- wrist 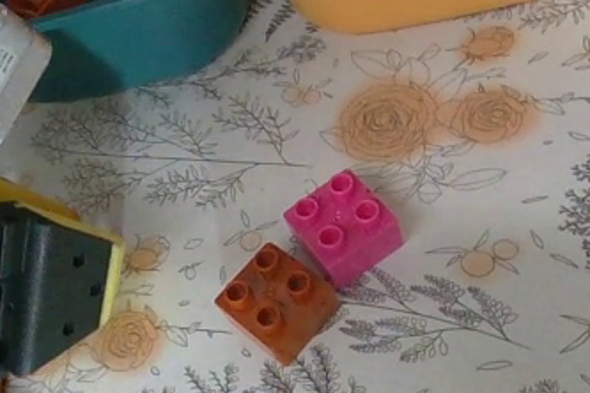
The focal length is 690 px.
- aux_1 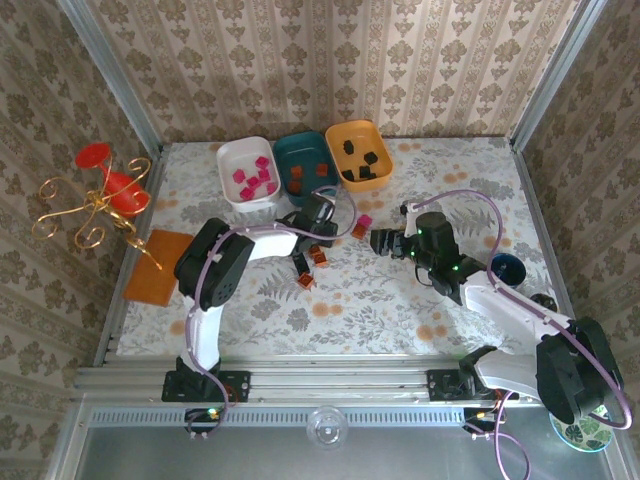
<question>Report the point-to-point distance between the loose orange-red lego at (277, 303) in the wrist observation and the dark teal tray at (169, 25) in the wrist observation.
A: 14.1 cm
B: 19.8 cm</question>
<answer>A: 14.1 cm</answer>
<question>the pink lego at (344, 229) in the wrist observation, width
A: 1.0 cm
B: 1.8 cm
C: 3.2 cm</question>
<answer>C: 3.2 cm</answer>
